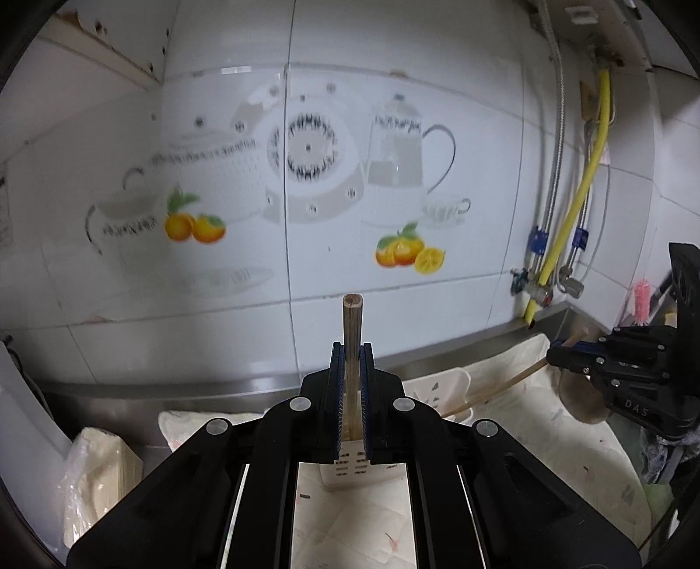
1. Camera distance of the spot at pixel (341, 121)?
22.9 cm.
2. Which one is closer up, the spot at pixel (541, 328) or the spot at pixel (285, 442)?
The spot at pixel (285, 442).
3. What's the distance to the spot at pixel (515, 177) from the camera position?
32.3 cm.
4. I want to know how far the spot at pixel (314, 321) is from the camera.
32.0 cm.
